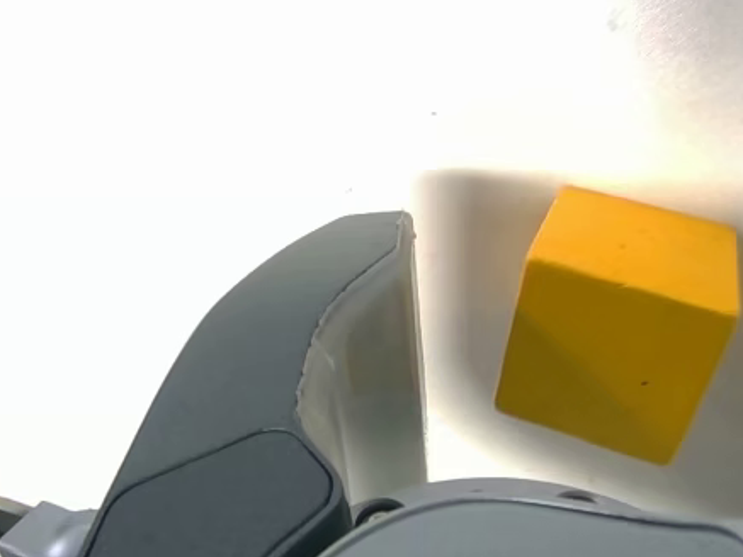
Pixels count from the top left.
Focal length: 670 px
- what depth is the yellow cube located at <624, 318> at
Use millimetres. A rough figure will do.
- ~127 millimeters
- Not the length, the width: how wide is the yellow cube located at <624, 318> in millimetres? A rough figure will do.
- ~39 millimeters
